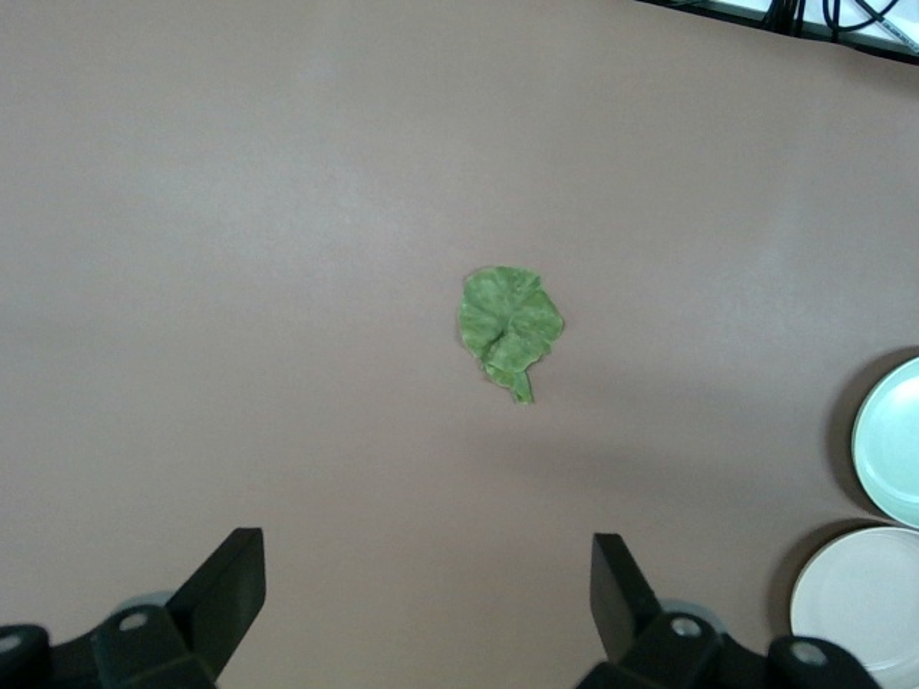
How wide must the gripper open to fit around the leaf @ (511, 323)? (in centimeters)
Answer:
10.6 centimeters
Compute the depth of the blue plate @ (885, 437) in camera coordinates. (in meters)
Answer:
0.607 meters
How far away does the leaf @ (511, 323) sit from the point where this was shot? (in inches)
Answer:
23.7 inches
